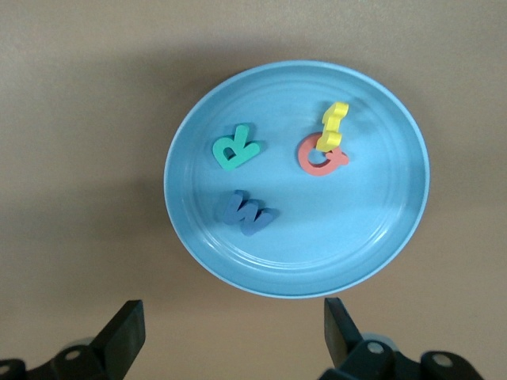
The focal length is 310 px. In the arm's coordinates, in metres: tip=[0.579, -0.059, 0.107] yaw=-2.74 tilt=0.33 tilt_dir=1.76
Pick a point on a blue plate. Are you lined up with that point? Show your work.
Blue plate: pixel (342, 223)
Spot straight below the gripper: (249, 211)
Error right in the image ≈ 0.078 m
Error up in the image ≈ -0.010 m
Image right, in the arm's axes = (cos(yaw), sin(yaw)) = (cos(-2.74), sin(-2.74)) = (-0.920, -0.391)
Image up, in the arm's axes = (-sin(yaw), cos(yaw)) = (0.391, -0.920)
Move = error right × image right + error up × image up = 0.078 × (-0.920, -0.391) + (-0.010) × (0.391, -0.920) = (-0.076, -0.021) m
Target = tip + move = (0.579, -0.059) + (-0.076, -0.021) = (0.503, -0.080) m
Length of the move = √((-0.076)² + (-0.021)²) = 0.079 m
Lined up (within 0.02 m)? 0.079 ≥ 0.02, so no
